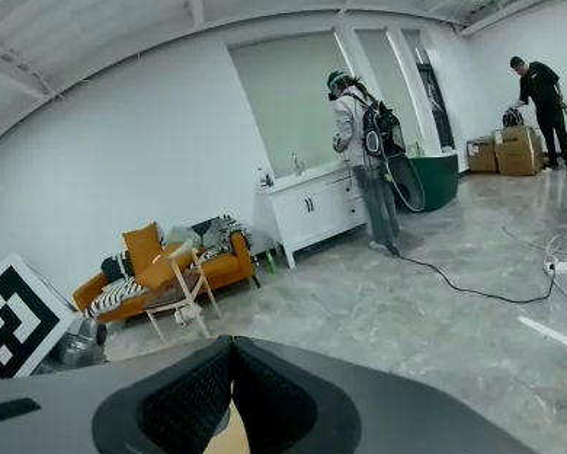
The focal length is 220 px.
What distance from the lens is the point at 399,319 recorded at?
3.721 feet

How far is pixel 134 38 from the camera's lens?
5.134 feet

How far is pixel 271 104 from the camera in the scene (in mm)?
2331

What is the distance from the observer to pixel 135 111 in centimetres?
183.5

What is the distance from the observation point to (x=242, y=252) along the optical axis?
1.745m

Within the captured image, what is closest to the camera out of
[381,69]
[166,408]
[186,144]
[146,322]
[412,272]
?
[166,408]

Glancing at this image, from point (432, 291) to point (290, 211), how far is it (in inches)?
50.14

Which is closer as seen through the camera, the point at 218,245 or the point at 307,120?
the point at 218,245

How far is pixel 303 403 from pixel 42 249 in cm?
324.8

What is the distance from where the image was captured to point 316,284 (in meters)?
1.728

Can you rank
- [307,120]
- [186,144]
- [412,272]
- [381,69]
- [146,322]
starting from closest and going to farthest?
[412,272] → [146,322] → [186,144] → [307,120] → [381,69]

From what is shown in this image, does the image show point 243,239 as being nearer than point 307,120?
Yes

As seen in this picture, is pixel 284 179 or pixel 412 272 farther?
pixel 284 179

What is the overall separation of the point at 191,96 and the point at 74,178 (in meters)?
1.609

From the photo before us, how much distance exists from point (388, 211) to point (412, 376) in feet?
4.355

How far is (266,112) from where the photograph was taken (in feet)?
7.634

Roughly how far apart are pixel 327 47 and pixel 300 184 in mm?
2092

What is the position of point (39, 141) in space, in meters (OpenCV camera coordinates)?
(-2.751, -1.050, 1.469)

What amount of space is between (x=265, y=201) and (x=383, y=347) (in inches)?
62.95

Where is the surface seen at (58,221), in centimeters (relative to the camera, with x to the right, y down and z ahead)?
(-253.2, -7.1, 168.4)

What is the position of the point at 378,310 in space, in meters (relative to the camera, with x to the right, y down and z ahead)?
(0.578, 0.486, 1.254)

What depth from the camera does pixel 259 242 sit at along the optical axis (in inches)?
97.10

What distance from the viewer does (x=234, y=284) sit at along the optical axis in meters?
2.081
